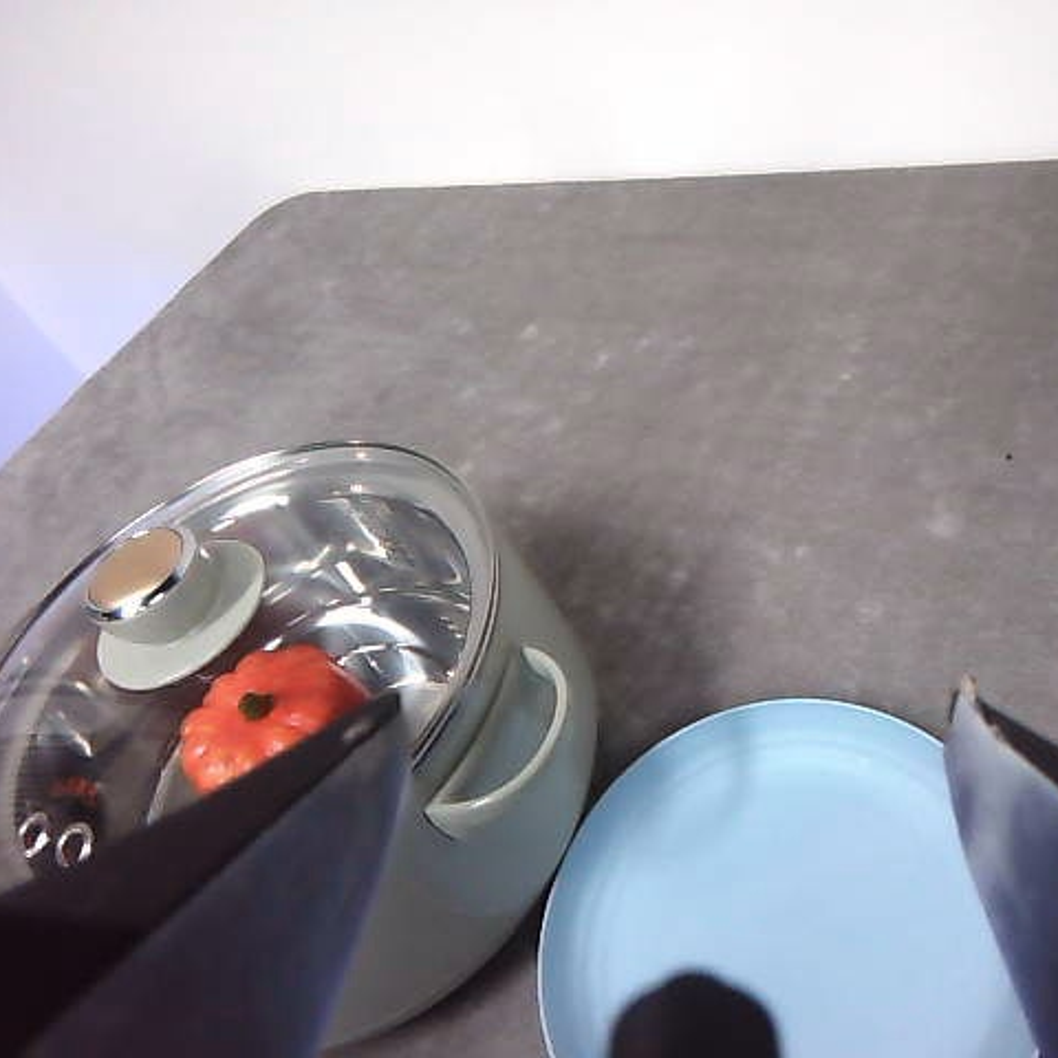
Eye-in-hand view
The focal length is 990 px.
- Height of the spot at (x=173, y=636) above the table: 0.170 meters
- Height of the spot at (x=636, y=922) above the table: 0.000 meters
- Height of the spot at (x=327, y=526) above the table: 0.112 meters
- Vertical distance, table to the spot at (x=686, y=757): 0.016 meters
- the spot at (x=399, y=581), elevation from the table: 0.075 meters
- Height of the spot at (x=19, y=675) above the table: 0.143 meters
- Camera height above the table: 0.409 meters
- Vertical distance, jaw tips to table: 0.296 meters
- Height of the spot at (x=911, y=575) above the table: 0.000 meters
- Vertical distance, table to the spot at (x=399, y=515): 0.114 meters
